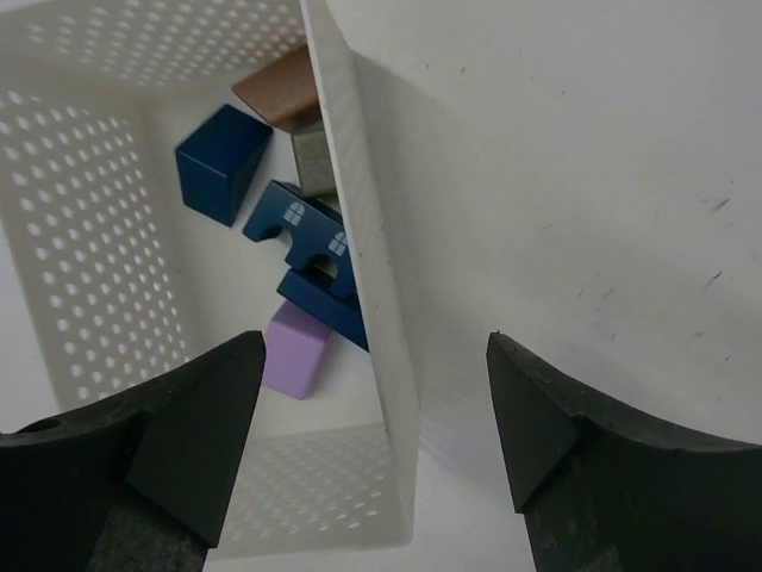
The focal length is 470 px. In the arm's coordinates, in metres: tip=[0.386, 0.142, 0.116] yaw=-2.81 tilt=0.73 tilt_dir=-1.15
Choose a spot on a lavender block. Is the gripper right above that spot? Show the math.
Lavender block: pixel (298, 336)
Going straight down, the gripper lands at: (377, 334)
Offset right in the image ≈ -0.048 m
Offset up in the image ≈ -0.019 m
Image right, in the arm's axes = (cos(yaw), sin(yaw)) = (cos(-2.81), sin(-2.81)) = (-0.946, -0.326)
Image up, in the arm's axes = (-sin(yaw), cos(yaw)) = (0.326, -0.946)
Move = offset right × image right + offset up × image up = -0.048 × (-0.946, -0.326) + (-0.019) × (0.326, -0.946) = (0.039, 0.034) m
Target = tip + move = (0.386, 0.142) + (0.039, 0.034) = (0.425, 0.176) m
Length of the move = √(0.039² + 0.034²) = 0.052 m
Lined up (within 0.02 m)? 0.052 ≥ 0.02, so no
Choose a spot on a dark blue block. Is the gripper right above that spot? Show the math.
Dark blue block: pixel (218, 160)
Going straight down, the gripper lands at: (377, 334)
Offset right in the image ≈ -0.081 m
Offset up in the image ≈ 0.066 m
Image right, in the arm's axes = (cos(yaw), sin(yaw)) = (cos(-2.81), sin(-2.81)) = (-0.946, -0.326)
Image up, in the arm's axes = (-sin(yaw), cos(yaw)) = (0.326, -0.946)
Move = offset right × image right + offset up × image up = -0.081 × (-0.946, -0.326) + 0.066 × (0.326, -0.946) = (0.098, -0.036) m
Target = tip + move = (0.386, 0.142) + (0.098, -0.036) = (0.484, 0.106) m
Length of the move = √(0.098² + (-0.036)²) = 0.104 m
Lined up (within 0.02 m)? 0.104 ≥ 0.02, so no
